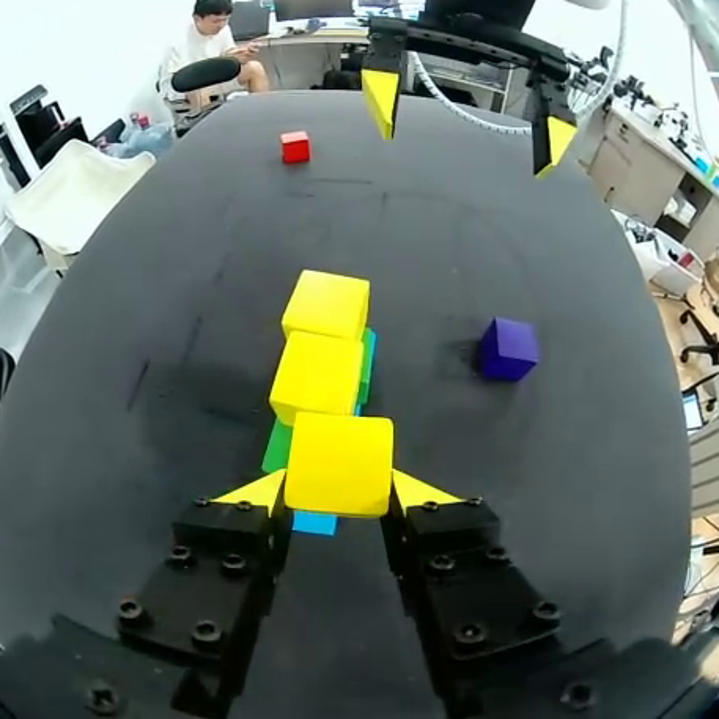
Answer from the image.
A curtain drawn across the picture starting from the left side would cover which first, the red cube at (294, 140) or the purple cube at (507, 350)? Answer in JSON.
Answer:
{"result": "the red cube"}
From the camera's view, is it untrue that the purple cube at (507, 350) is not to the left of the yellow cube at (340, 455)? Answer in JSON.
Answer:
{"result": "no"}
